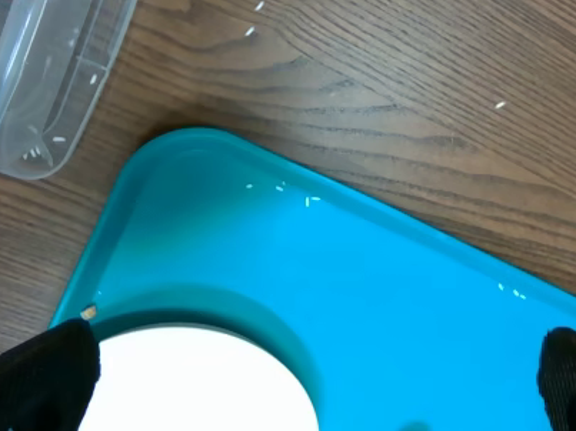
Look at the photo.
On which side, left or right, of the fingers is the plate at x=206, y=387?
Left.
I want to know how far the plate at x=206, y=387 is from the camera. Measure in cm.
29.4 cm.
Up or down from the gripper's aim in the wrist cam: how far to the plate at x=206, y=387 (cm)?
Down: 17.5 cm.
